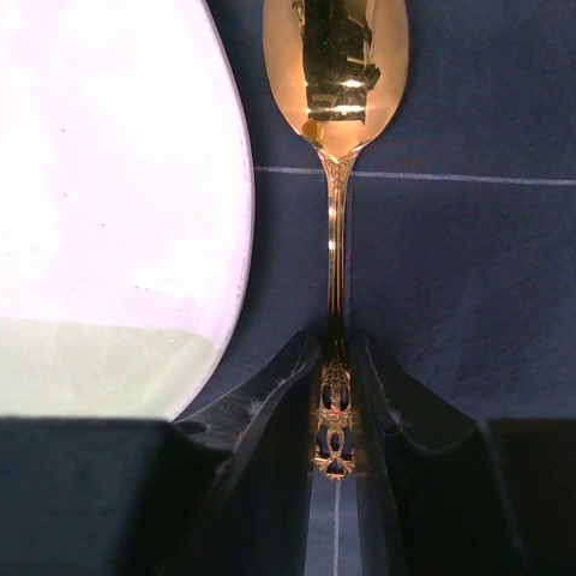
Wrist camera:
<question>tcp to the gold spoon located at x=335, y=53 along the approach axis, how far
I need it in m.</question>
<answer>Roughly 0.034 metres ahead of the tips.</answer>
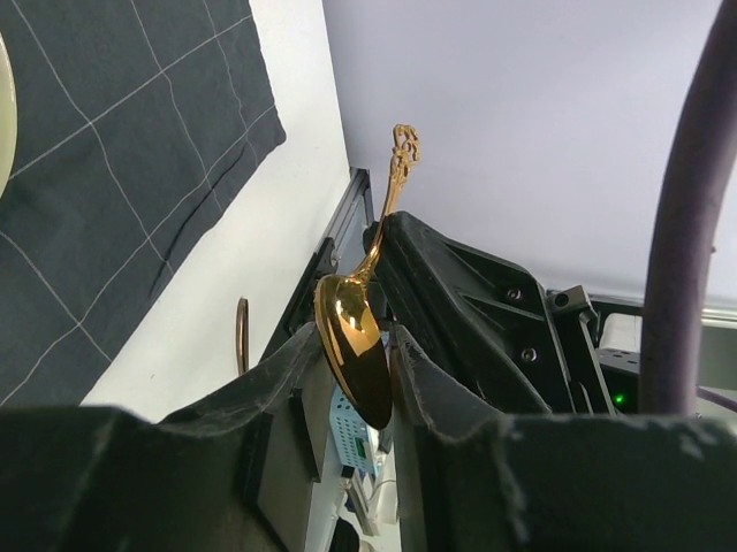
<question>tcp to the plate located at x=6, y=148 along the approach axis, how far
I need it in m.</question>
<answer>Roughly 0.114 metres ahead of the tips.</answer>
